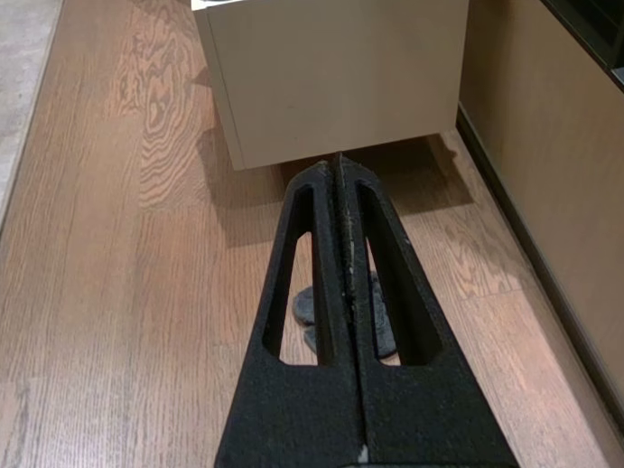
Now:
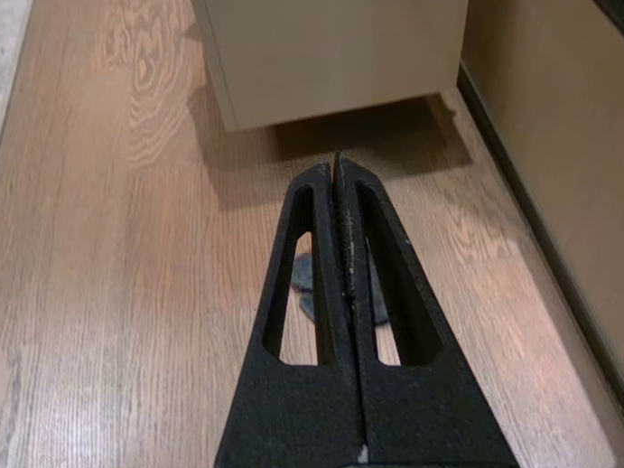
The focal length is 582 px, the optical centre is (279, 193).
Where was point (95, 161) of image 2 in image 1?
[106, 199]
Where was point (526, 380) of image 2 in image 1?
[528, 413]
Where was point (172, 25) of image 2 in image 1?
[182, 72]
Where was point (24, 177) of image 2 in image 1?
[38, 215]
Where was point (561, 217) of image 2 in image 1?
[559, 251]
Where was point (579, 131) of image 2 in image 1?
[572, 167]
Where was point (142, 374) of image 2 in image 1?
[148, 406]
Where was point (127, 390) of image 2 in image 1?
[134, 422]
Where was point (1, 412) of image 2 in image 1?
[8, 443]
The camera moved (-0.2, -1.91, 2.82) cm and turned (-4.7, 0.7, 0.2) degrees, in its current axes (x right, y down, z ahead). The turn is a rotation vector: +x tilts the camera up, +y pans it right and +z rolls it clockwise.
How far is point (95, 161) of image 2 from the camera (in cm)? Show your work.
In image 1: (106, 199)
Lens distortion: small
Corrected for the turn = (106, 199) rotated by (4.7, -0.7, -0.2) degrees = (98, 152)
Parallax in y = 152 - 161 = -9 px, too small to triangulate
Depth by eye ≈ 107.8 cm
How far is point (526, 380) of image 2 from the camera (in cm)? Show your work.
In image 1: (528, 413)
Lens distortion: too large to triangulate
Depth by eye ≈ 73.0 cm
